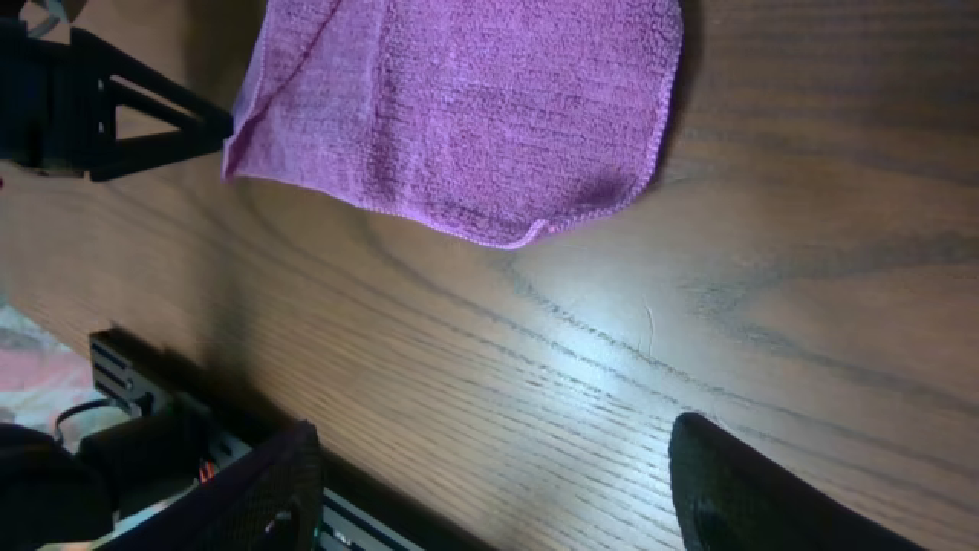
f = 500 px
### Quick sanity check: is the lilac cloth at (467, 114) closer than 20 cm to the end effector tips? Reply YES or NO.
YES

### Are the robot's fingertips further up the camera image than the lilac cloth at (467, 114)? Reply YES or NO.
NO

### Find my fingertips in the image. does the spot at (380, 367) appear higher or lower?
higher

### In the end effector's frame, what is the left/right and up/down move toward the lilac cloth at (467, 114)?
0.9 cm left, 4.3 cm up

